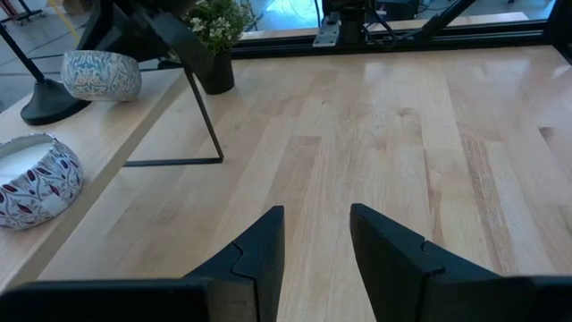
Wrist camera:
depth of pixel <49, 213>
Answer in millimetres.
179 millimetres
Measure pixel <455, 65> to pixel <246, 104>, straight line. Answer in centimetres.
39.2 centimetres
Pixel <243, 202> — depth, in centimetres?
36.5 centimetres
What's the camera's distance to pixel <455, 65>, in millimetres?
527 millimetres
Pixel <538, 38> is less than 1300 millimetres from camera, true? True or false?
True
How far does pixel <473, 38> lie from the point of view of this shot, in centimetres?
55.6 centimetres
